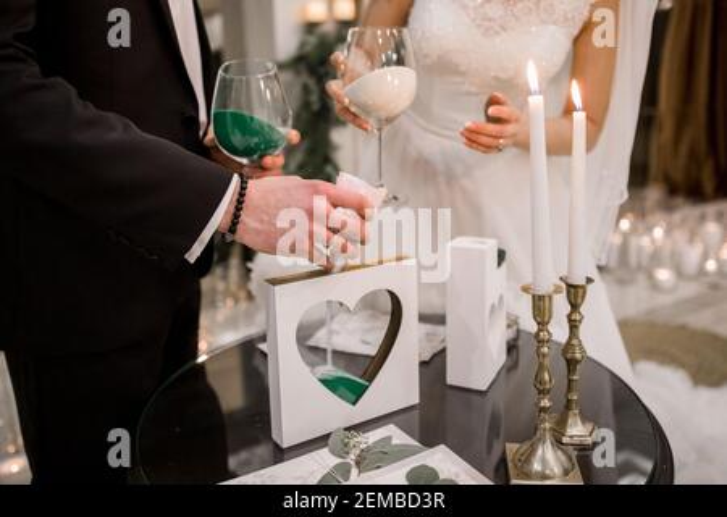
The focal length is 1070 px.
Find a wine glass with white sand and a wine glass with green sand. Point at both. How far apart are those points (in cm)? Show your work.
Wine glass with white sand: pixel (380, 79), depth ≈ 143.7 cm
Wine glass with green sand: pixel (251, 110), depth ≈ 133.7 cm
Offset across the image ≈ 17.2 cm
Depth offset = 143.7 - 133.7 = 10.0 cm
Distance = √(offset across the image² + depth offset²) = √(17.2² + 10.0²) = 19.9 cm
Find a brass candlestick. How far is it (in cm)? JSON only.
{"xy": [543, 441], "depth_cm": 115.5}
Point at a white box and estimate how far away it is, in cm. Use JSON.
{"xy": [296, 375], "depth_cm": 124.2}
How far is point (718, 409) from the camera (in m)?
1.83
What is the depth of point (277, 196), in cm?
124.7
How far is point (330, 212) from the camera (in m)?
1.23
